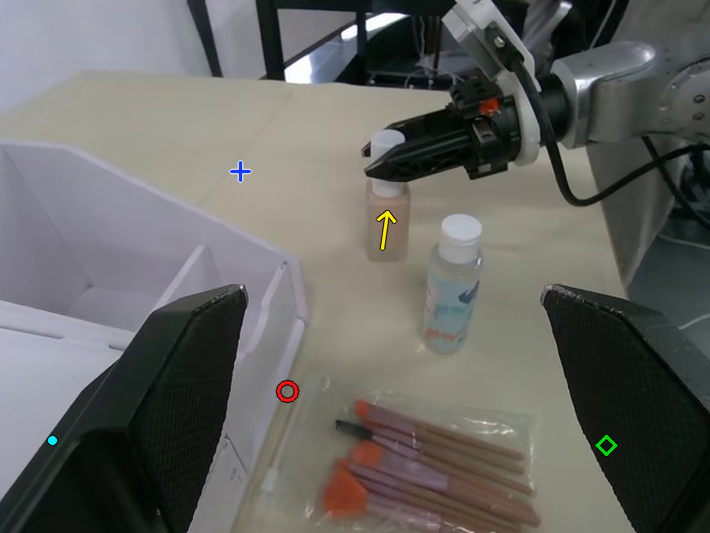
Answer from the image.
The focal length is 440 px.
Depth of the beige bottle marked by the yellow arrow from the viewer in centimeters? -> 33.4
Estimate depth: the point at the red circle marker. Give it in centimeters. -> 28.9
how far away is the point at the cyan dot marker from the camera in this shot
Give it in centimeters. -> 5.5
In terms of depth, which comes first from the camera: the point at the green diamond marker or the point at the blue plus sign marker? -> point at the green diamond marker
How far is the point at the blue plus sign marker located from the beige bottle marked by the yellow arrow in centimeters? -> 23.5
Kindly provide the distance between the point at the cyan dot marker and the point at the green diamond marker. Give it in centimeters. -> 8.6
